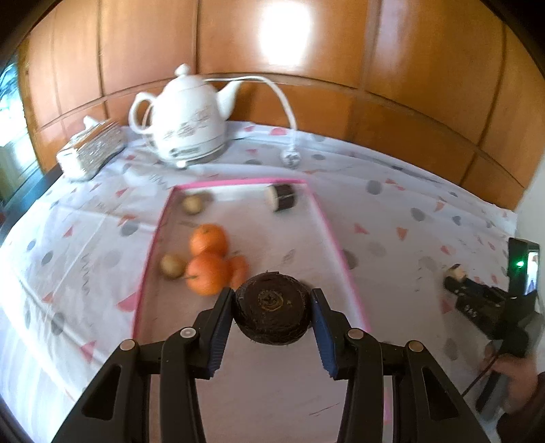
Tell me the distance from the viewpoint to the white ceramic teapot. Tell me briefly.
From the lens, the white ceramic teapot is about 29.1 centimetres away.

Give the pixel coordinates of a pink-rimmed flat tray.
(318, 211)

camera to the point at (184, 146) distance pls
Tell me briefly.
The distance from the camera to the point at (184, 146) is 32.5 centimetres.

